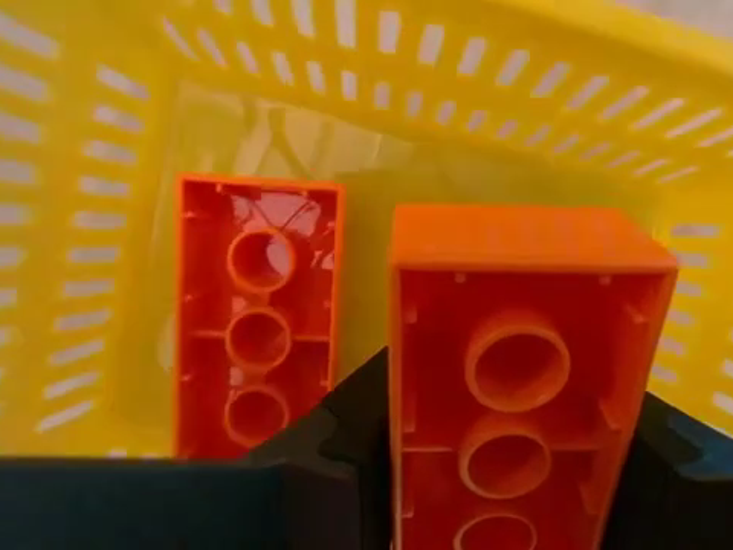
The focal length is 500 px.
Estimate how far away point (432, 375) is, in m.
0.066
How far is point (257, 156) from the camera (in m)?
0.126
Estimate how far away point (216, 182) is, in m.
0.105
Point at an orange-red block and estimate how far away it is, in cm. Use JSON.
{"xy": [532, 287], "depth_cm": 6.2}
